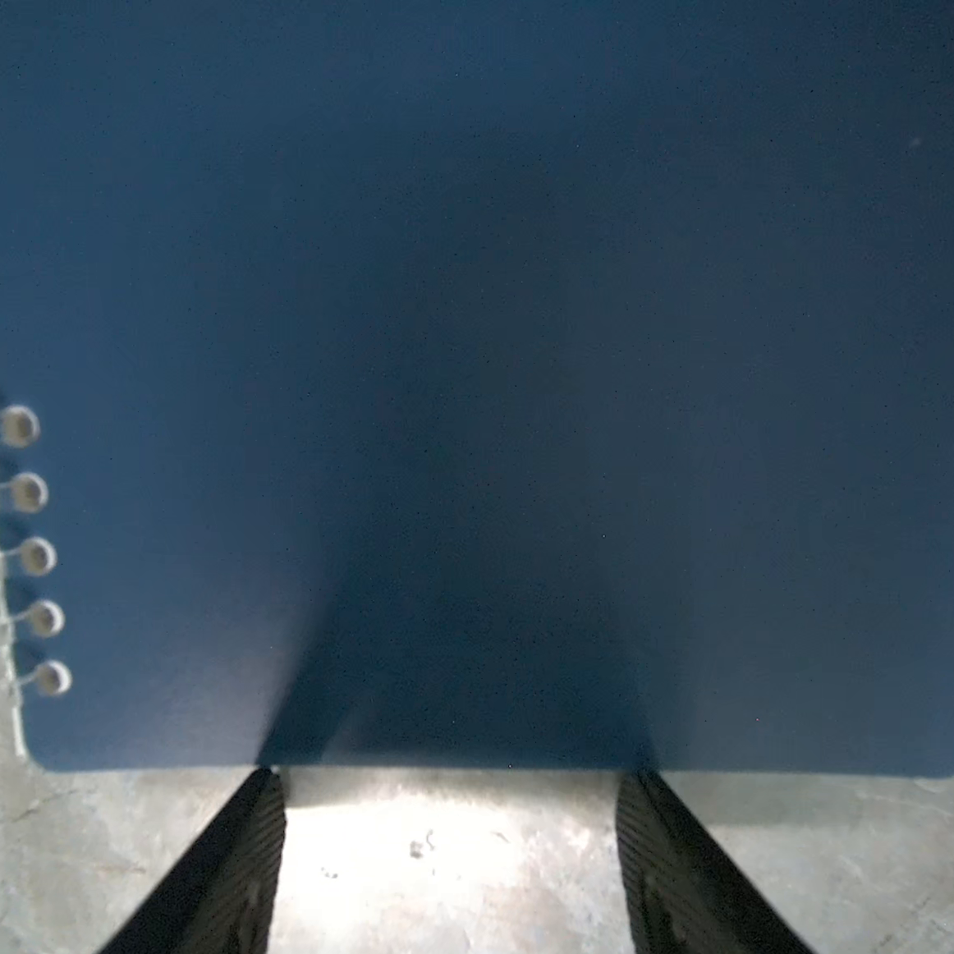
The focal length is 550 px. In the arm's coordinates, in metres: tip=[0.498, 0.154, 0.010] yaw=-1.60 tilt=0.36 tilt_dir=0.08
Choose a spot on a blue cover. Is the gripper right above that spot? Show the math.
Blue cover: at (506, 330)
Going straight down, the gripper lands at: (443, 780)
Gap right in the image ~ 0.010 m
Gap up in the image ~ 0.074 m
Image right, in the arm's axes = (cos(yaw), sin(yaw)) = (cos(-1.60), sin(-1.60)) = (-0.029, -1.000)
Image up, in the arm's axes = (-sin(yaw), cos(yaw)) = (1.000, -0.029)
Move = gap right * image right + gap up * image up = 0.010 * (-0.029, -1.000) + 0.074 * (1.000, -0.029) = (0.074, -0.012) m
Target = tip + move = (0.498, 0.154) + (0.074, -0.012) = (0.572, 0.142) m
Distance to move = sqrt(0.074**2 + (-0.012)**2) = 0.075 m
Lined up (within 0.02 m)? 0.075 >= 0.02, so no
